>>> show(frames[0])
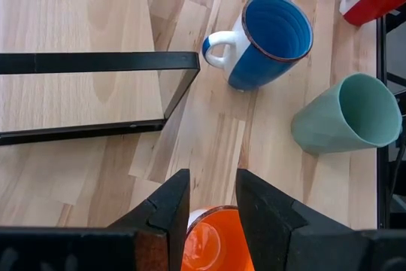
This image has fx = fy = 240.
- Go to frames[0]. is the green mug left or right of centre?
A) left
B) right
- B
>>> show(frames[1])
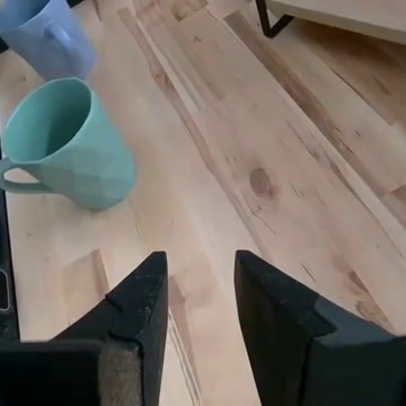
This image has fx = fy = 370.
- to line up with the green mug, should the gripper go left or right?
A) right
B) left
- B
